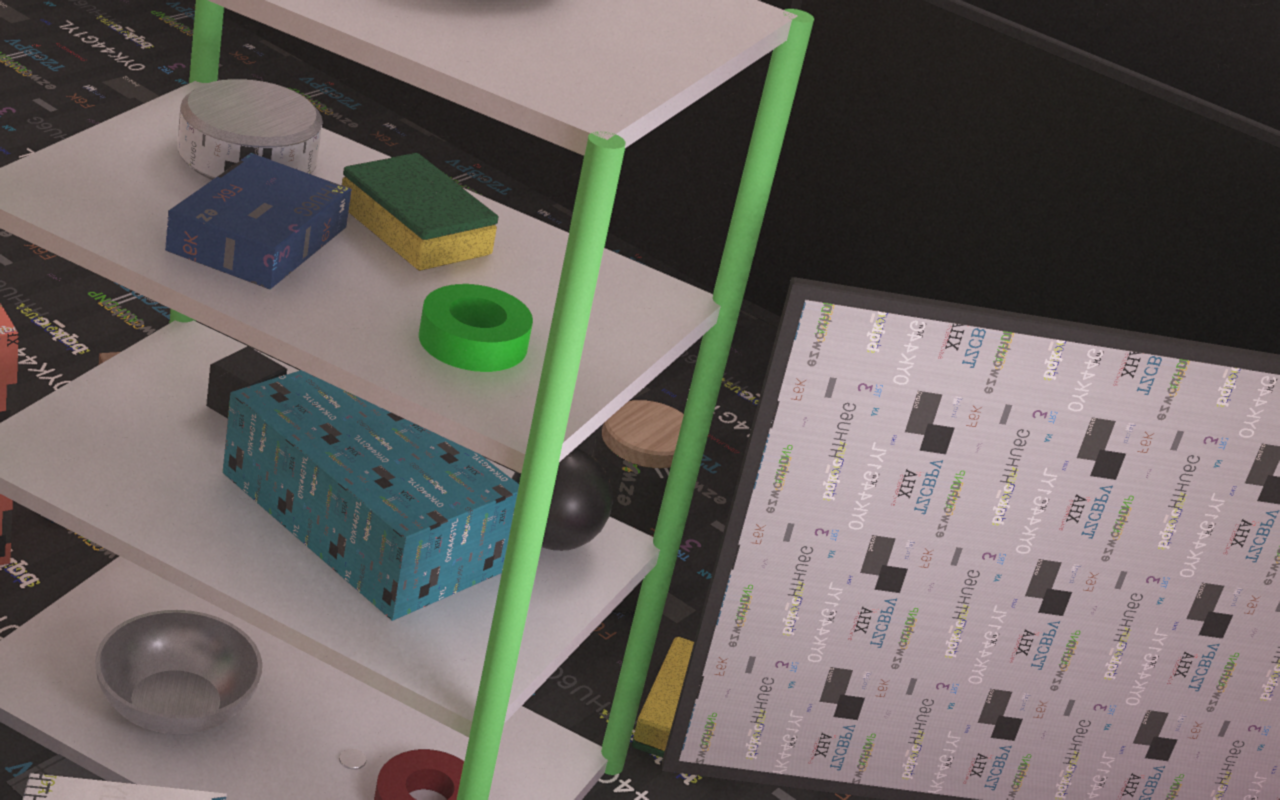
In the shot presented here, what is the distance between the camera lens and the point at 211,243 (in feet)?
3.727

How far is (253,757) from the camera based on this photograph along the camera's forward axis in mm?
1352

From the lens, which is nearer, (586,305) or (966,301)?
(586,305)

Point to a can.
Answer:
(247,126)

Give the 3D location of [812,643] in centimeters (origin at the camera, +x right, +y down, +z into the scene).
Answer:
(10.7, 15.1, 126.8)

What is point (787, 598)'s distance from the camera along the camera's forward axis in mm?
1248

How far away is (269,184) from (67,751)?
1.359 feet

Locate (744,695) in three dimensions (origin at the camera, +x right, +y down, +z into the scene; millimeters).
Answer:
(66, 186, 1289)

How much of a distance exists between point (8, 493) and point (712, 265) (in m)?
0.915

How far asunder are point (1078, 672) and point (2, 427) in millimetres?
694

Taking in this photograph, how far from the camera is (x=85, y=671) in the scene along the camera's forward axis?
138.9cm

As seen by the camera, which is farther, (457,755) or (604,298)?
(457,755)

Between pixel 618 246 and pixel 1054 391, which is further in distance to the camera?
pixel 618 246

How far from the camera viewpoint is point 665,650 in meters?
1.547

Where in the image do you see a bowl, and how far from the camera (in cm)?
(178, 670), 140.2 cm

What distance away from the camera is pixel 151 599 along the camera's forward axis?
4.803ft

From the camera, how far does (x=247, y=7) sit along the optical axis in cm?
101.5

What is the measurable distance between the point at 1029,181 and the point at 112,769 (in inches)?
31.73

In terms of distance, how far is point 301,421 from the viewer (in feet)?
4.103
